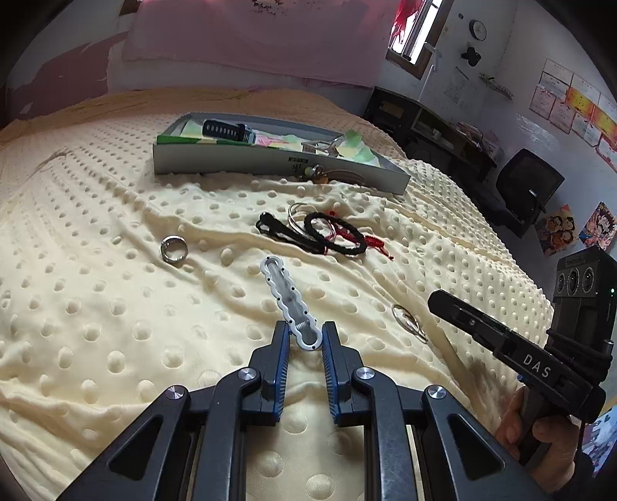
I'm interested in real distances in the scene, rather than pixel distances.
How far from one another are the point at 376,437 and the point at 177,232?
0.172 metres

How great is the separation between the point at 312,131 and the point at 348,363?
49.4cm

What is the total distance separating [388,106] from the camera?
998 mm

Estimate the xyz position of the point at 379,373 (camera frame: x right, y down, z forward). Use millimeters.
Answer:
(27, 38, 78)

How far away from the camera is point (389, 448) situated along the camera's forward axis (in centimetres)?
4.4

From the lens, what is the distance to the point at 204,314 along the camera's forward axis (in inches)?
4.71

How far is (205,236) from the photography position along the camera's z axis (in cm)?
15.9

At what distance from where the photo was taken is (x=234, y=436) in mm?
50

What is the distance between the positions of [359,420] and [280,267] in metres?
0.092

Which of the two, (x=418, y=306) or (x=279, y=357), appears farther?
(x=418, y=306)

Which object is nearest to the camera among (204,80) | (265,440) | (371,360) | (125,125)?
(265,440)

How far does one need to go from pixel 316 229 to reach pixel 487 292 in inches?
8.48

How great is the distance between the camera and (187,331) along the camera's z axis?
0.105 metres

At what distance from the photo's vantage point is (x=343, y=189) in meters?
0.252

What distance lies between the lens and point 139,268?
0.132 meters

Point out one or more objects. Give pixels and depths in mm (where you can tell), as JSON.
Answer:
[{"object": "bed", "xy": [96, 308]}, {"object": "white wavy clip", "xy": [289, 301], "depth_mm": 126}, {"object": "grey tray", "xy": [270, 164], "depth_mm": 243}, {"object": "silver ring", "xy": [174, 249]}, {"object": "dark desk", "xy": [432, 127], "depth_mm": 1011}]

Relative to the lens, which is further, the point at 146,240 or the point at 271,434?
the point at 146,240

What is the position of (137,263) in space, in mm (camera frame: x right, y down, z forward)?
(-116, -4, 134)
